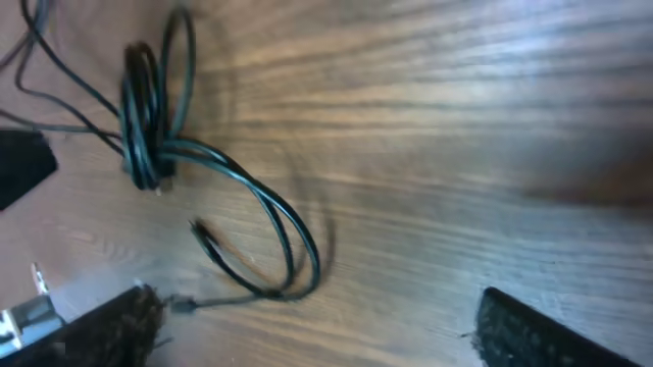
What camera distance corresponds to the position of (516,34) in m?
0.107

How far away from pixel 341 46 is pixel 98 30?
246 millimetres

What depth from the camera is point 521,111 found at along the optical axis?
0.112 m

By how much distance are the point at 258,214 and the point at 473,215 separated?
0.131 m

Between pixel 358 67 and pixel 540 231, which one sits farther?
pixel 358 67

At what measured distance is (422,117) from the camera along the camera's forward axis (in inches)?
5.23

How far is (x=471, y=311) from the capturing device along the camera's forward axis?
14.3 centimetres

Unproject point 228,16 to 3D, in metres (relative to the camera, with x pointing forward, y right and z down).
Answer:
(0.182, -0.053, -0.091)

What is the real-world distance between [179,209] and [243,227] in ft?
0.271

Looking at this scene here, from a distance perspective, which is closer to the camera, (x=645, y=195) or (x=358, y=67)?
(x=645, y=195)

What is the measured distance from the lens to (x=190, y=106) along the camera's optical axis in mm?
226

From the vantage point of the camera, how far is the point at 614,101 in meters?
0.097

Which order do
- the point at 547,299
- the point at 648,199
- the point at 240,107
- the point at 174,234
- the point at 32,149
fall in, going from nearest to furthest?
1. the point at 648,199
2. the point at 547,299
3. the point at 32,149
4. the point at 240,107
5. the point at 174,234

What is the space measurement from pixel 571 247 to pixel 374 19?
0.367ft

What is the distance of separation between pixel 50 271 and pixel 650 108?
0.952m

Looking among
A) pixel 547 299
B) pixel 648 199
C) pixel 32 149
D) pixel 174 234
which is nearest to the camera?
pixel 648 199

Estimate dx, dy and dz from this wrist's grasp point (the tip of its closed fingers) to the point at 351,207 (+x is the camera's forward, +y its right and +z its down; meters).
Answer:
(0.072, 0.014, -0.022)

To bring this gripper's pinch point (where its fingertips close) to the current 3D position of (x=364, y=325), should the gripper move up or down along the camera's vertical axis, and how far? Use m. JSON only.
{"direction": "down", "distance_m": 0.046}

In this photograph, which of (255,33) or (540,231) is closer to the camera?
(540,231)

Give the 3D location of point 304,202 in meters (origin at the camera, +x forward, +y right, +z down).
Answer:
(0.186, -0.011, 0.011)

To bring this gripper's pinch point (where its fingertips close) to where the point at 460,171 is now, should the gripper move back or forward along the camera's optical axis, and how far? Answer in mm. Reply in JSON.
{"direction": "forward", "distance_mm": 35}

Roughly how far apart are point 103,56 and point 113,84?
24mm

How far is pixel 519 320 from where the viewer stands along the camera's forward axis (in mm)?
74

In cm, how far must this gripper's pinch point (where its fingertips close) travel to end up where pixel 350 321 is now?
10.8

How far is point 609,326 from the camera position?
4.50 inches

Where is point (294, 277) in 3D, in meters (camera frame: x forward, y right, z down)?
(0.210, -0.018, 0.061)

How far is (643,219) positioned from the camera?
0.101 meters
